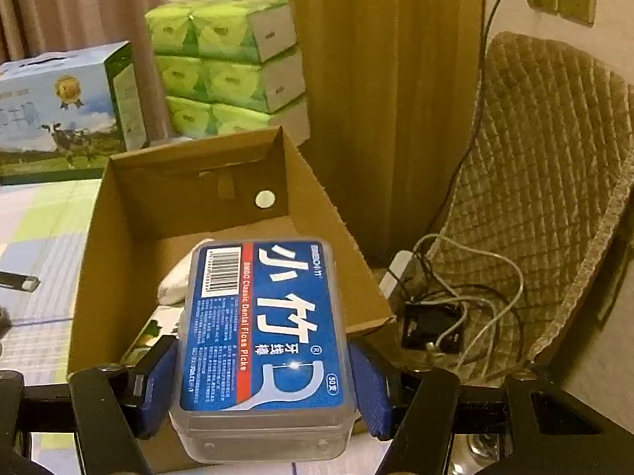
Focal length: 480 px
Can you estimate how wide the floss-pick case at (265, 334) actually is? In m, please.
Approximately 0.047 metres

